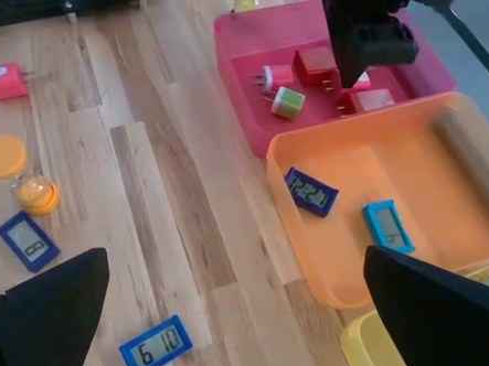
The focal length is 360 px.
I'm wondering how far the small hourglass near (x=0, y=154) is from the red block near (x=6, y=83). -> 0.169 m
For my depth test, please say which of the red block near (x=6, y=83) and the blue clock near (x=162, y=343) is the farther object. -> The red block
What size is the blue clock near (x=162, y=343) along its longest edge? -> 0.061 m
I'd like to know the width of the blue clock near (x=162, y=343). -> 0.034 m
